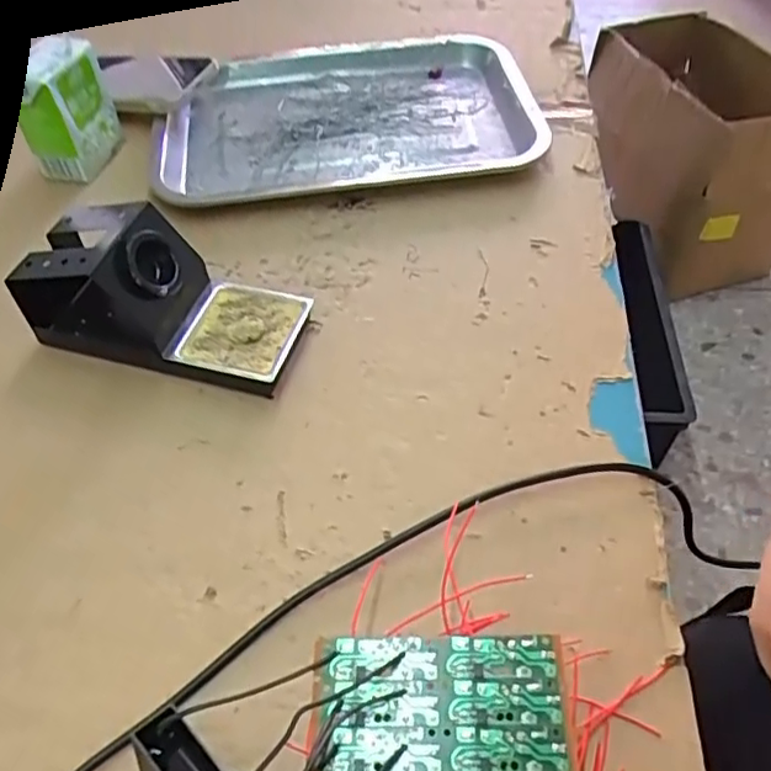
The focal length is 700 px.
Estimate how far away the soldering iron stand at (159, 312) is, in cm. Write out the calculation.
Endpoints: (19, 262), (305, 328)
True size ≈ 17.7 cm
Apparent size = √((305 - 19)² + (328 - 262)²) = 294 px
Distance from the camera = focal length × true size / apparent size = 700 × 17.7 / 294 = 42.1 cm
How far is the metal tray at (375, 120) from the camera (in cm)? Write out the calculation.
Endpoints: (152, 141), (533, 95)
True size ≈ 32.2 cm
Apparent size = √((533 - 152)² + (141 - 95)²) = 384 px
Distance from the camera = focal length × true size / apparent size = 700 × 32.2 / 384 = 58.7 cm
